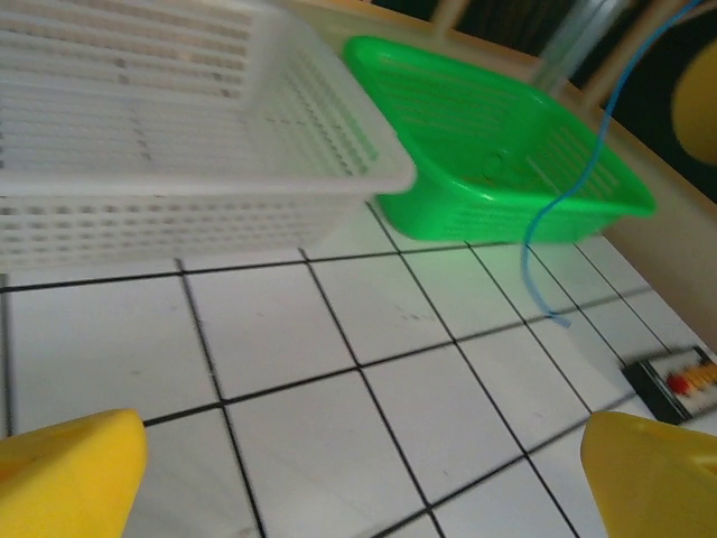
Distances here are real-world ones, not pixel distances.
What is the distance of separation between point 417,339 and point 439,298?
0.060 m

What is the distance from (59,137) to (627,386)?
0.550 metres

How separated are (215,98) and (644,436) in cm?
45.9

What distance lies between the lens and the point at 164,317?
282mm

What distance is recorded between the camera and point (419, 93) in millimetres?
558

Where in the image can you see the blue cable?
[525, 251]

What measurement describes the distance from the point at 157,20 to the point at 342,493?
1.315 feet

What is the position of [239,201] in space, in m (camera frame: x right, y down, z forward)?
(-0.068, -0.041, 0.257)

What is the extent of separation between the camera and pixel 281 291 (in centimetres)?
33.4

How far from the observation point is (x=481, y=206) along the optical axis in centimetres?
39.7

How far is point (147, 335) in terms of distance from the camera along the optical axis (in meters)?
0.270

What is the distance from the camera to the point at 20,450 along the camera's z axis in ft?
0.239

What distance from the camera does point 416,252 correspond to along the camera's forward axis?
433mm

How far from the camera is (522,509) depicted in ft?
0.971

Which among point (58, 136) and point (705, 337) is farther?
point (705, 337)

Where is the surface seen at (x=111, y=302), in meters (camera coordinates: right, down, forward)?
(-0.153, 0.019, 0.274)

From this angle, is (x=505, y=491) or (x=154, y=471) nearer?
(x=154, y=471)

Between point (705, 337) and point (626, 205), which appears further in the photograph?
point (705, 337)
